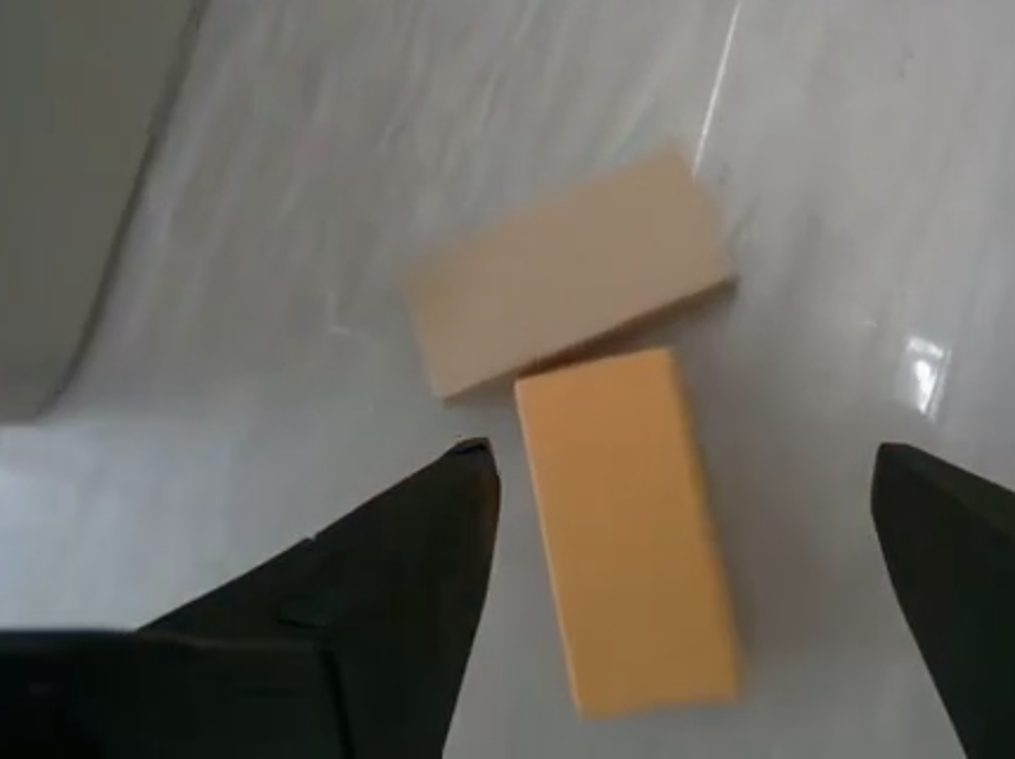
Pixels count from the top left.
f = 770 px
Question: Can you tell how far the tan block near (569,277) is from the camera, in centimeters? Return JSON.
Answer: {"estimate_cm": 14.4}

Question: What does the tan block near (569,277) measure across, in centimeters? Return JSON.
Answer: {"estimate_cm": 2.9}

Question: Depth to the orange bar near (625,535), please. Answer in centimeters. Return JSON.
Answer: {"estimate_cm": 13.5}

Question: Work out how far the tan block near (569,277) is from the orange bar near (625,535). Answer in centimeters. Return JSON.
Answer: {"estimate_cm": 4.8}

